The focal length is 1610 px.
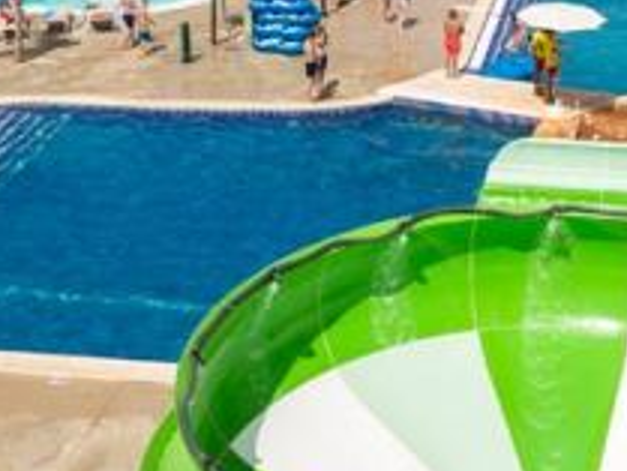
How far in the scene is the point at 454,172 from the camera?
2206cm

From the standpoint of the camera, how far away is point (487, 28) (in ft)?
95.8

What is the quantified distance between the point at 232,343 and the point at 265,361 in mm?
431

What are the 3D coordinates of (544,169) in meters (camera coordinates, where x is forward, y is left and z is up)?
(16.70, -2.44, 0.69)

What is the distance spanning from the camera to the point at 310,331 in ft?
35.2

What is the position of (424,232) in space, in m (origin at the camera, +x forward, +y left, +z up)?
(10.75, -0.76, 0.02)

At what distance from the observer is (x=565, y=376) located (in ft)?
35.8

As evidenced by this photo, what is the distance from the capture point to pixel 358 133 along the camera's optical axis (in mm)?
23834

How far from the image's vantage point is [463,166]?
22277mm

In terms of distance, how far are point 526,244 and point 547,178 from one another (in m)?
5.86

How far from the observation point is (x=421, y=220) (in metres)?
10.7

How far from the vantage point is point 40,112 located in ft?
82.0

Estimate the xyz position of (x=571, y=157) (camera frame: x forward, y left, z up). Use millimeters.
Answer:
(16945, -2766, 831)

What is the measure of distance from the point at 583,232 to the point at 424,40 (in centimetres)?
1798

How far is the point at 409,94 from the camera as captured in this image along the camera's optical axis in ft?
81.5
